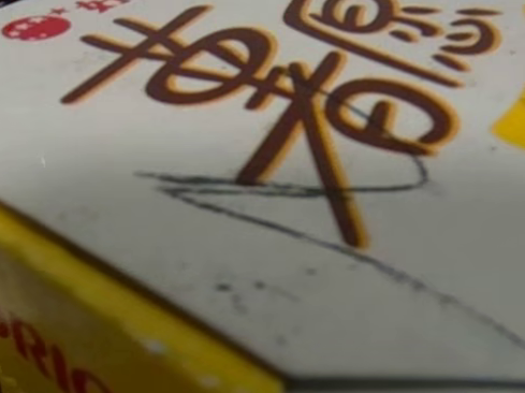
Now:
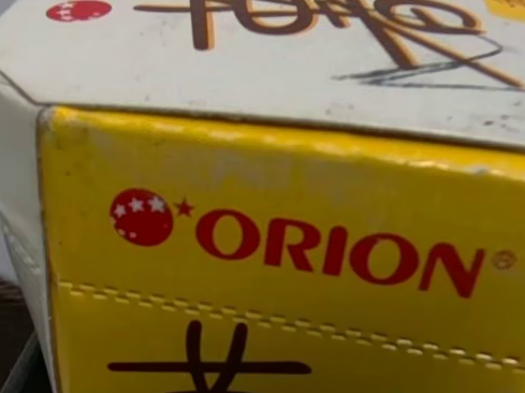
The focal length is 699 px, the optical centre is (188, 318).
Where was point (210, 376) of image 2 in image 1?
on the gripper
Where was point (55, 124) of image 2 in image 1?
moved
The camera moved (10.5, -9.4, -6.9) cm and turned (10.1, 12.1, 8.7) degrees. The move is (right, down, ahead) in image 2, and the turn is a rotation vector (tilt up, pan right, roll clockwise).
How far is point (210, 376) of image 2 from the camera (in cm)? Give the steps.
Same point in image 1: it moves with the camera, so can't triangulate
Depth ≈ 6.7 cm
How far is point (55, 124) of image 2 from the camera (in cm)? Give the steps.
Same point in image 1: it moved, so can't triangulate
Depth ≈ 5.3 cm
